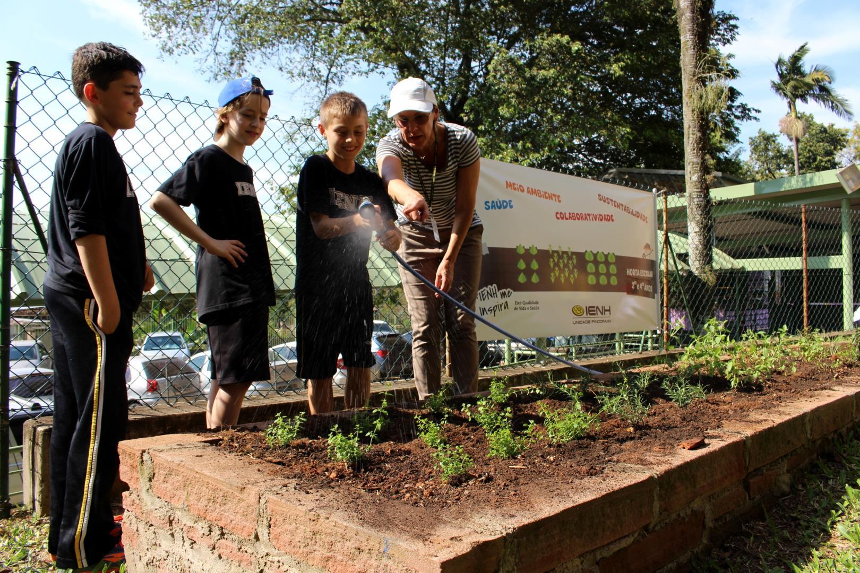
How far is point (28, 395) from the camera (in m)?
3.596
